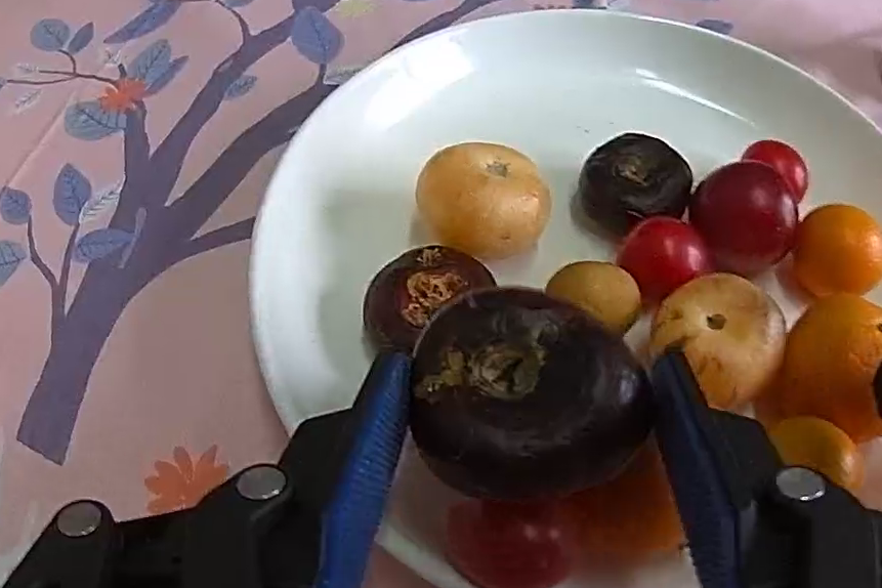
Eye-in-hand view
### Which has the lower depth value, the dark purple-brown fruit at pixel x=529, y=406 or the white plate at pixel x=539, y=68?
The dark purple-brown fruit.

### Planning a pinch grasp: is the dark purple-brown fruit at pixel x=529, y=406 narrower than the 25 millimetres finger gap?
No.

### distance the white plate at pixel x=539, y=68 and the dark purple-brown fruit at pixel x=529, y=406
Approximately 191 millimetres.

